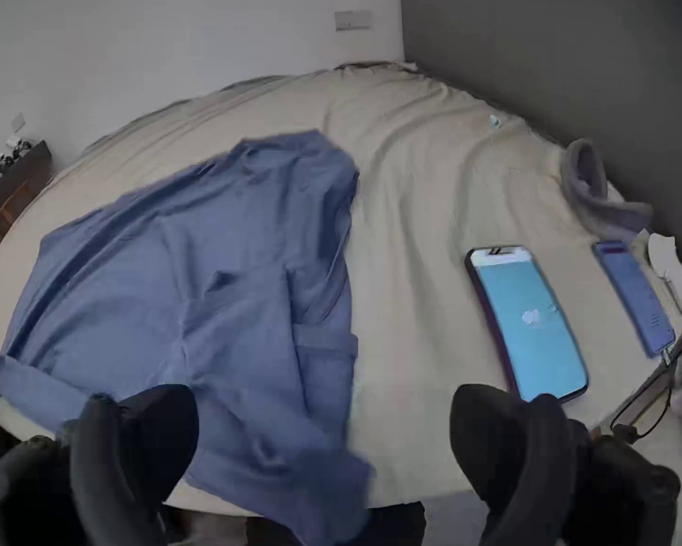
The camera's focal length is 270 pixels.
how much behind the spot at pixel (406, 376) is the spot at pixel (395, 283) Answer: 53 mm
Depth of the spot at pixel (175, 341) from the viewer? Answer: 197 mm
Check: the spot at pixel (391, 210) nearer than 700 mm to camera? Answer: Yes
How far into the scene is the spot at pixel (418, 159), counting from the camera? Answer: 373 mm
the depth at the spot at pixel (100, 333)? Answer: 207 mm
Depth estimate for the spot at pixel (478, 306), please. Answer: 214 mm
